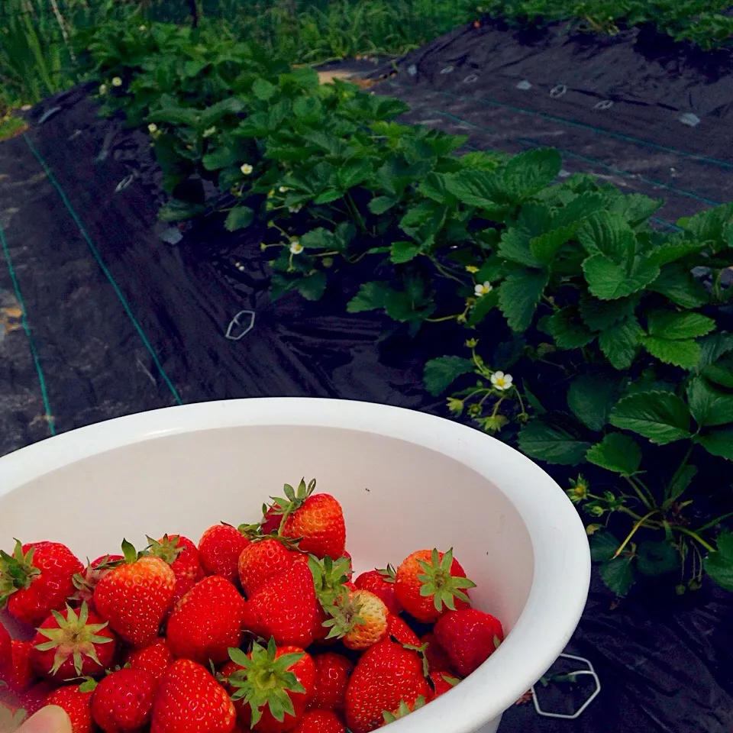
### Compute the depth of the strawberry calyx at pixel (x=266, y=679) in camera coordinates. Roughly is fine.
49 centimetres

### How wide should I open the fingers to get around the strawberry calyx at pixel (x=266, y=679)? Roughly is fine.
3 centimetres

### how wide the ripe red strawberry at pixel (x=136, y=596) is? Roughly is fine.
3 centimetres

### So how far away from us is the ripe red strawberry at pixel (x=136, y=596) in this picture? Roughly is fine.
51 centimetres

